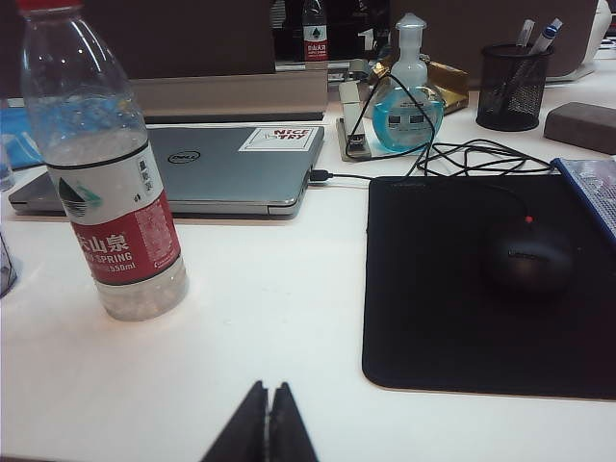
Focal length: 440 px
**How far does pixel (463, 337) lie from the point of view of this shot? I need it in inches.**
It's 11.1 in away.

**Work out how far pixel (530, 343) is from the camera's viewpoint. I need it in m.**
Pixel (530, 343) sits about 0.275 m away.

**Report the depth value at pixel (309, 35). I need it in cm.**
Roughly 116.8 cm.

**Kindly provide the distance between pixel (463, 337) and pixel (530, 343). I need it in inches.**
Best guess: 1.6 in.

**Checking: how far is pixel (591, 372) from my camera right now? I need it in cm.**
That's 25.3 cm.

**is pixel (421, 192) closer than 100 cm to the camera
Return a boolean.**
true

